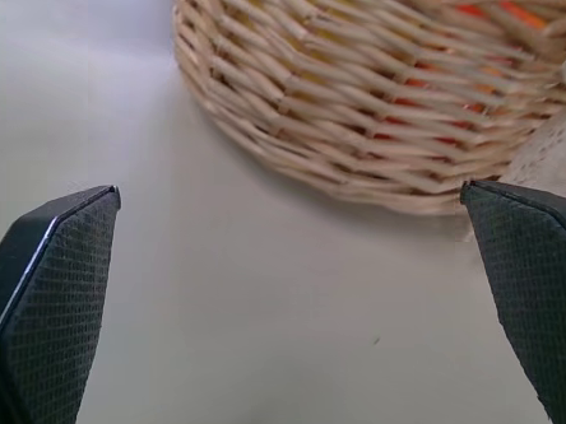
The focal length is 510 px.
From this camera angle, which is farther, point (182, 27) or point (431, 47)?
point (182, 27)

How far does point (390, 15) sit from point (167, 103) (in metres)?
0.127

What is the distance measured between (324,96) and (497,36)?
0.060 meters

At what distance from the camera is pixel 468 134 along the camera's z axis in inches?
7.12

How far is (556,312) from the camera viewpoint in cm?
7.6

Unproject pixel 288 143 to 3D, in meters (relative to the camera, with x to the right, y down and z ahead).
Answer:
(0.002, -0.028, 0.205)

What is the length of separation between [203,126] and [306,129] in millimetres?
63

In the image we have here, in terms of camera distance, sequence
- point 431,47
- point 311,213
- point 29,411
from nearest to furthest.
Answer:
point 29,411 < point 431,47 < point 311,213

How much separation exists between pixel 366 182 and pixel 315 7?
0.244 ft

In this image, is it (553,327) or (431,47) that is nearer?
(553,327)

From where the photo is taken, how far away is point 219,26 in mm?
201

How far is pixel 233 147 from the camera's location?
0.760 ft

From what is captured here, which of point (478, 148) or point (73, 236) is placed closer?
point (73, 236)

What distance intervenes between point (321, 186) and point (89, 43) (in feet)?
0.496

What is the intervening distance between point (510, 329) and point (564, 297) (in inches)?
0.66

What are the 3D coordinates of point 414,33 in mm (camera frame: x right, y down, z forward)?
(40, -55, 154)

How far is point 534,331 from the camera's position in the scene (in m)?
0.082

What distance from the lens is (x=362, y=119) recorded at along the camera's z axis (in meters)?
0.185

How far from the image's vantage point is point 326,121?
0.632 ft

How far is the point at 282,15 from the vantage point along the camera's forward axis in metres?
0.174

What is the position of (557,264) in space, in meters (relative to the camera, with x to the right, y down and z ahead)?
(0.039, 0.007, 0.076)

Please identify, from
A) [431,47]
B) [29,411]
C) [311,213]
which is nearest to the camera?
[29,411]

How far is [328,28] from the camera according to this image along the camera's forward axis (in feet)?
0.537
